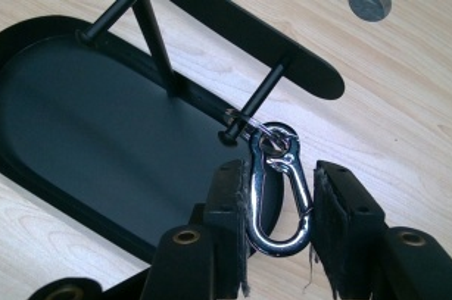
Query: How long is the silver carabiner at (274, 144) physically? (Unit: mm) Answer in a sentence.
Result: At its longest, the silver carabiner at (274, 144) measures roughly 39 mm.
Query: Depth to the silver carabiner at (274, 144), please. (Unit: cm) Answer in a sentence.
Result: From where the picture was taken, the silver carabiner at (274, 144) is about 9.5 cm away.
